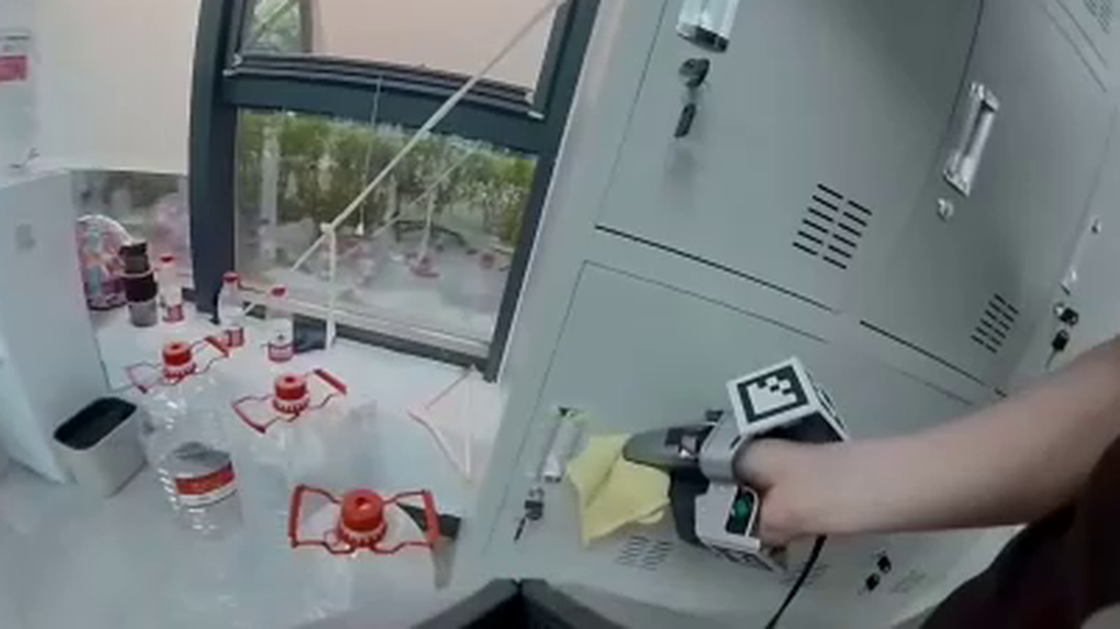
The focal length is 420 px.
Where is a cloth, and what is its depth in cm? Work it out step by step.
Position in the image: (610, 485)
Edge pixels: (600, 435), (629, 526)
Size in pixels = √((629 − 600)² + (526 − 435)²) = 96 px
Physical size ≈ 9.8 cm
Depth = focal length × physical size ÷ size in pixels = 420 × 9.8 ÷ 96 = 42.9 cm
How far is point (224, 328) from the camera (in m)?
0.975
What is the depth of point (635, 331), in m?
0.382
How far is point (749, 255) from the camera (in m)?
0.336
